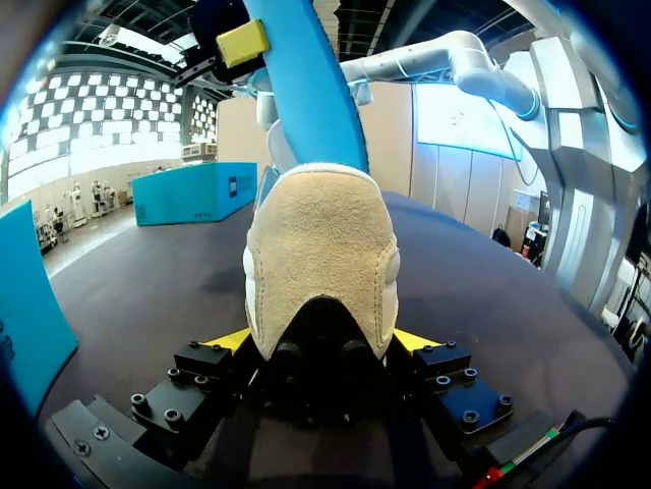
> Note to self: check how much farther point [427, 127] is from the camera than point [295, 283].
Approx. 155.3 cm
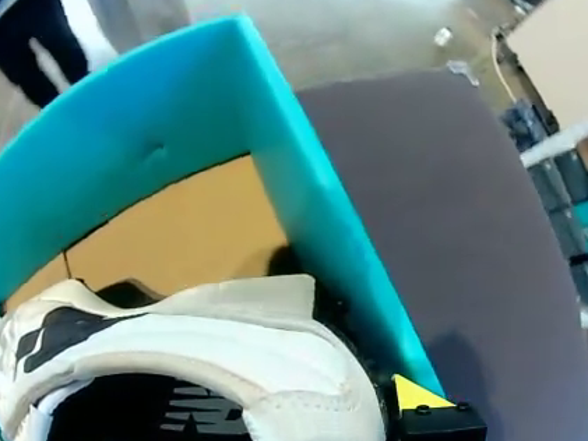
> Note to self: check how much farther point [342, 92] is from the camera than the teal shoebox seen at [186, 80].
Approx. 13.8 cm
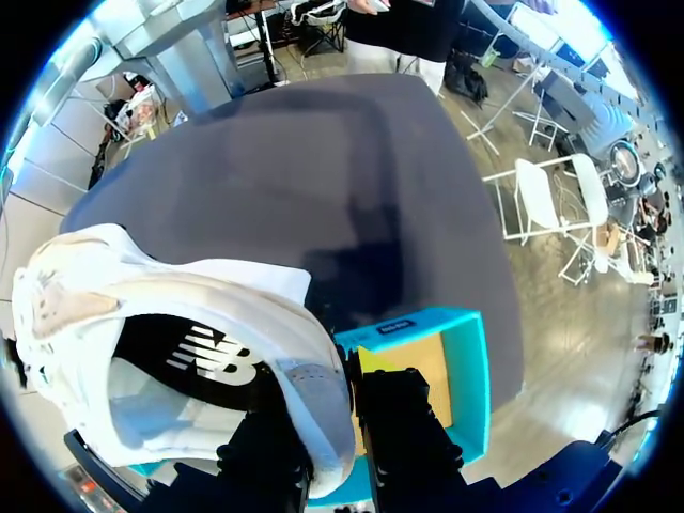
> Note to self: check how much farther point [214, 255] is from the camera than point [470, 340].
Approx. 11.2 cm
